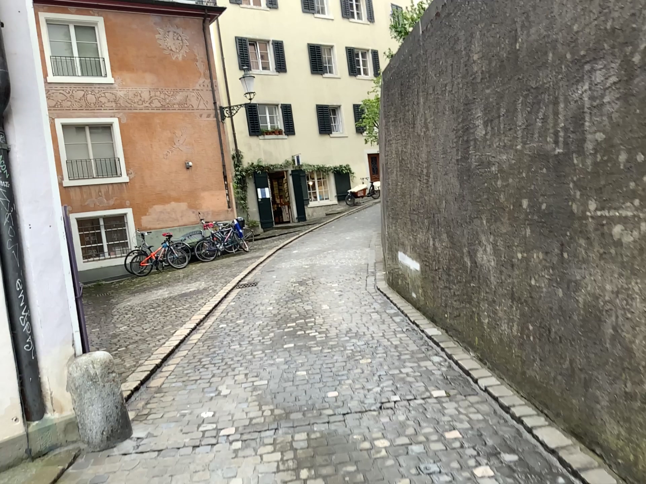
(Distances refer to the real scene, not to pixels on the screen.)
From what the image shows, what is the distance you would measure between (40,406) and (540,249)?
9.98ft

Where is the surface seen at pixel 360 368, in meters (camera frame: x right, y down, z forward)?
(0.36, 1.04, 4.43)

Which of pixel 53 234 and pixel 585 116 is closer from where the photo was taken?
pixel 585 116

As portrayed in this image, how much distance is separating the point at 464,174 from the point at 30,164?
303 cm

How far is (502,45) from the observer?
3.46 metres

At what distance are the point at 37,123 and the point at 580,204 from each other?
3.04 m

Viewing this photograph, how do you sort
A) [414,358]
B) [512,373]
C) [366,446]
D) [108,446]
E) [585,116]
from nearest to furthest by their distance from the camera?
[585,116] → [366,446] → [108,446] → [512,373] → [414,358]

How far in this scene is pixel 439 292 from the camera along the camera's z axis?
16.1 ft

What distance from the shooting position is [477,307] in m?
4.04

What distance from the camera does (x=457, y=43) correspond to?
4.27 m

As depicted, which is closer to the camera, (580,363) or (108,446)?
(580,363)

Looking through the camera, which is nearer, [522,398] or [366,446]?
[366,446]

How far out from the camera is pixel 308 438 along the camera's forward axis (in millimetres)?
3225

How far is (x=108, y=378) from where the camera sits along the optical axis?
3.35 meters

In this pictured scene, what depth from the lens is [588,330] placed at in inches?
103

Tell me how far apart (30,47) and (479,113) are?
2.96m

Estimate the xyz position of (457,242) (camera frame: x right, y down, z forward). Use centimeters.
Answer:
(115, 0, 443)

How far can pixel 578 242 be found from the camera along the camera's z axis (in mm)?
2674

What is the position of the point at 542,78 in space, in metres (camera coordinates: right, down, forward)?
(1.24, -0.91, 2.97)

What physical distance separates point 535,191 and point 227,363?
120 inches

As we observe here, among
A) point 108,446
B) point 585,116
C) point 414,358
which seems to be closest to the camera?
point 585,116

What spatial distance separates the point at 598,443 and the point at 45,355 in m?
3.05

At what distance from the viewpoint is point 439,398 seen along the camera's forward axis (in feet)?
11.9
